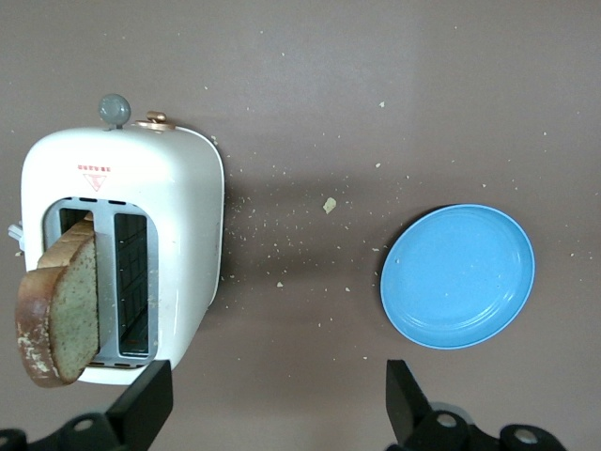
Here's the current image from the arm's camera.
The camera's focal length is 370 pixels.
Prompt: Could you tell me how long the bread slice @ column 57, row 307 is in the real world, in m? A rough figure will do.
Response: 0.10 metres

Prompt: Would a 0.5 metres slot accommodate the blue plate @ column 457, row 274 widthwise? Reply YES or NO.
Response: YES

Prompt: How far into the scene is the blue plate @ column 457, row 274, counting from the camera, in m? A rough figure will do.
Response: 0.48 metres

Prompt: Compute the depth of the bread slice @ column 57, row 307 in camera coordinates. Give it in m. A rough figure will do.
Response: 0.24 metres

